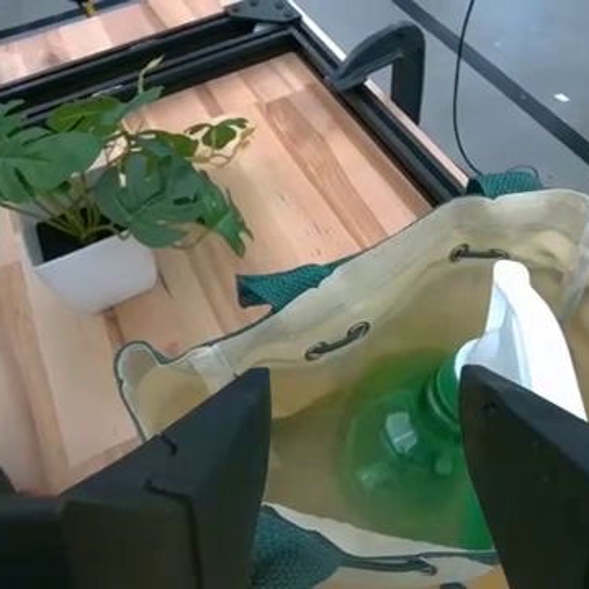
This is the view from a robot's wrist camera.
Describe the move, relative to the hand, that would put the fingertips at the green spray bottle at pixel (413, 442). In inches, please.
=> right by 1.2, then down by 3.3, then forward by 3.9
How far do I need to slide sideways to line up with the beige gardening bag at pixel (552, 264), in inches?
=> right by 3.5
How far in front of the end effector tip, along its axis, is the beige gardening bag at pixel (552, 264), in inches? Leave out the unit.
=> 4.8
